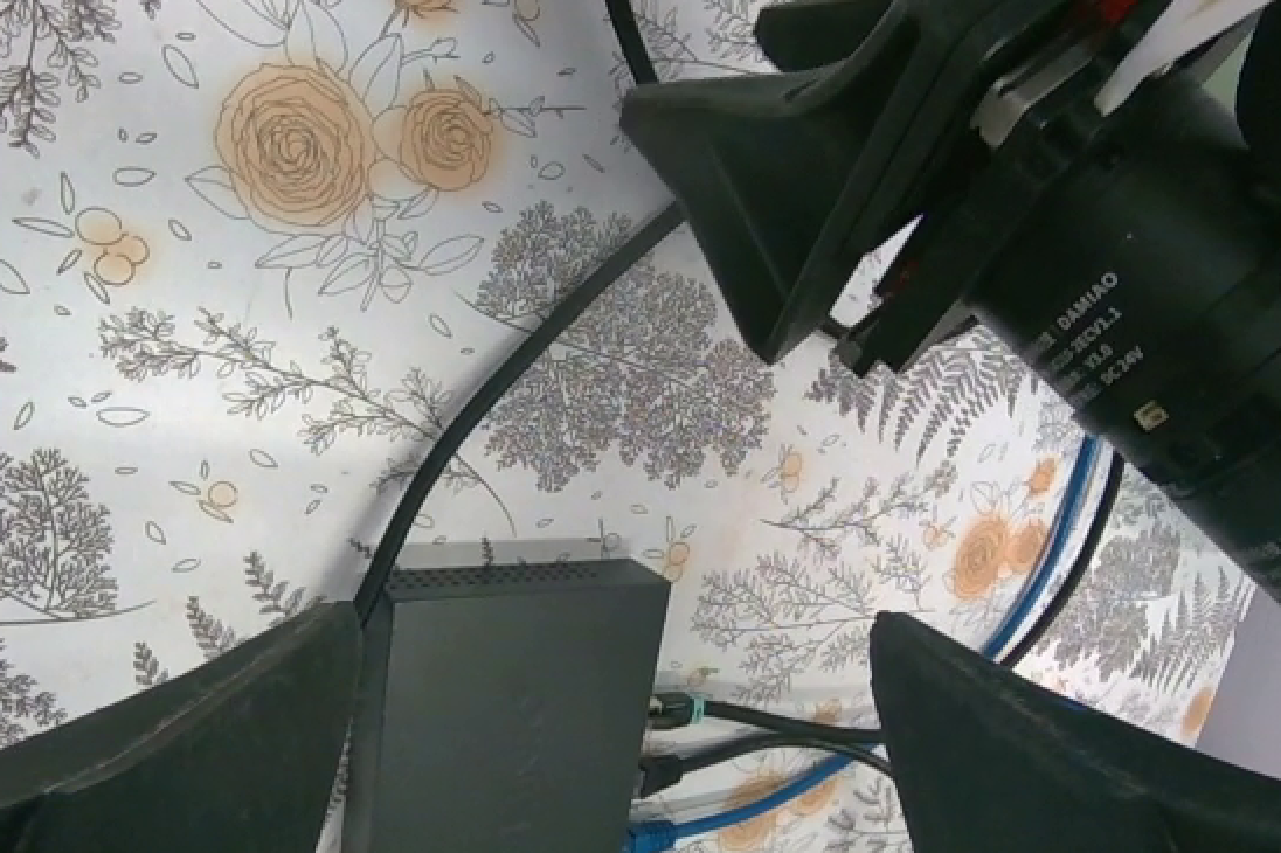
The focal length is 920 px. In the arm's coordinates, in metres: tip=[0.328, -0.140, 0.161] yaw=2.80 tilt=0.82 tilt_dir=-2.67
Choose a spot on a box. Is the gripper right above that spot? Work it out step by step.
Box: at (615, 650)
Spot straight below the gripper: (322, 454)
Offset right in the image ≈ 0.083 m
Offset up in the image ≈ -0.073 m
Image right, in the arm's axes = (cos(yaw), sin(yaw)) = (cos(2.80), sin(2.80)) = (-0.942, 0.335)
Image up, in the arm's axes = (-sin(yaw), cos(yaw)) = (-0.335, -0.942)
Move = offset right × image right + offset up × image up = 0.083 × (-0.942, 0.335) + (-0.073) × (-0.335, -0.942) = (-0.054, 0.097) m
New position = tip + move = (0.328, -0.140) + (-0.054, 0.097) = (0.274, -0.043) m
Length of the move = √((-0.054)² + 0.097²) = 0.111 m
Lined up (within 0.02 m)? 0.111 ≥ 0.02, so no
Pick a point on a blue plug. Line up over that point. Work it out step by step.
Blue plug: at (653, 840)
Spot straight below the gripper: (322, 454)
Offset right in the image ≈ 0.110 m
Offset up in the image ≈ -0.169 m
Image right, in the arm's axes = (cos(yaw), sin(yaw)) = (cos(2.80), sin(2.80)) = (-0.942, 0.335)
Image up, in the arm's axes = (-sin(yaw), cos(yaw)) = (-0.335, -0.942)
Move = offset right × image right + offset up × image up = 0.110 × (-0.942, 0.335) + (-0.169) × (-0.335, -0.942) = (-0.047, 0.196) m
New position = tip + move = (0.328, -0.140) + (-0.047, 0.196) = (0.281, 0.056) m
Length of the move = √((-0.047)² + 0.196²) = 0.202 m
Lined up already (within 0.02 m)? 0.202 ≥ 0.02, so no
